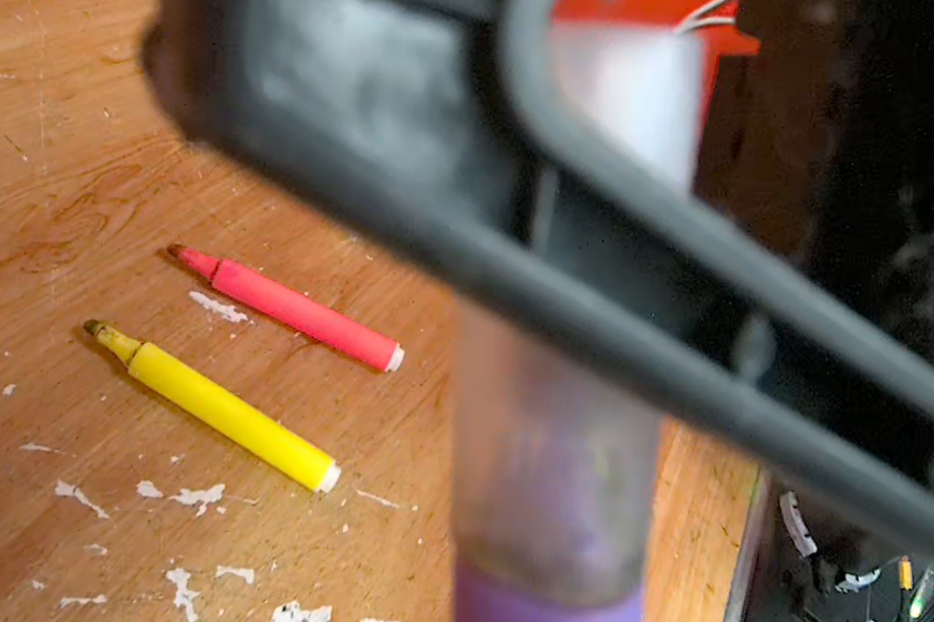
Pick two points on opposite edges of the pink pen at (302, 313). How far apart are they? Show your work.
Actual span ≈ 12.2 cm
Edge pixels: (173, 249), (401, 363)
Apparent span = √((401 − 173)² + (363 − 249)²) = 255 px
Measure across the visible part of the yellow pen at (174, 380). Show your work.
Actual span ≈ 12.4 cm
Edge pixels: (84, 324), (335, 482)
Apparent span = √((335 − 84)² + (482 − 324)²) = 297 px
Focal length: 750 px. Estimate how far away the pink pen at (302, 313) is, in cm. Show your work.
Distance = focal length × actual span / apparent span = 750 × 12.2 / 255 = 35.9 cm
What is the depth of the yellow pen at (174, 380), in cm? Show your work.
Distance = focal length × actual span / apparent span = 750 × 12.4 / 297 = 31.3 cm
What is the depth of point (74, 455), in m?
0.293
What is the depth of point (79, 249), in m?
0.346
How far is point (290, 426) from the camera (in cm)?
34.2
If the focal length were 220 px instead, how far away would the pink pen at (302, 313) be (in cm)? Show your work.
Distance = focal length × actual span / apparent span = 220 × 12.2 / 255 = 10.5 cm
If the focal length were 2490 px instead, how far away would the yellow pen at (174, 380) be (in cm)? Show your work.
Distance = focal length × actual span / apparent span = 2490 × 12.4 / 297 = 104.0 cm
